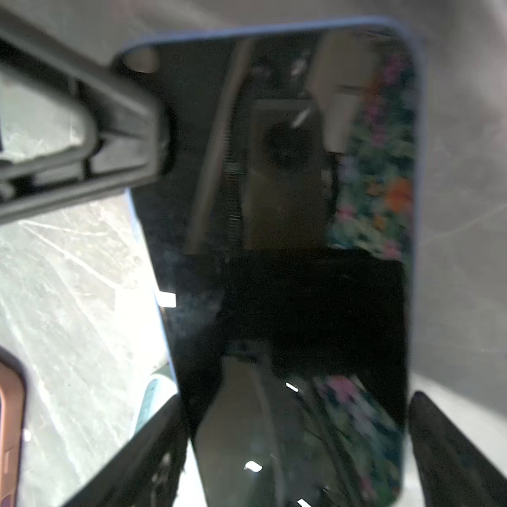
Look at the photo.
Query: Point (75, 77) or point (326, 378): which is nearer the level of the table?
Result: point (326, 378)
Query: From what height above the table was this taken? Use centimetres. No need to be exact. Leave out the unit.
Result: 11
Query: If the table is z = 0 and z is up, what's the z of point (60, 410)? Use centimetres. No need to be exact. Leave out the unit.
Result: 0
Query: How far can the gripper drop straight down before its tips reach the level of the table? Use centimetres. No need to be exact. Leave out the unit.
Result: 3
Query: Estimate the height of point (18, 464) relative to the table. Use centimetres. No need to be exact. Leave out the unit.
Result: 0
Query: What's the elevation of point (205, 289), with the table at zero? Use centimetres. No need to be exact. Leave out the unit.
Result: 5
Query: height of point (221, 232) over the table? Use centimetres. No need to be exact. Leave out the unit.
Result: 5
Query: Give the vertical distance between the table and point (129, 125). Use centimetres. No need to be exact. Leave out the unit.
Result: 6
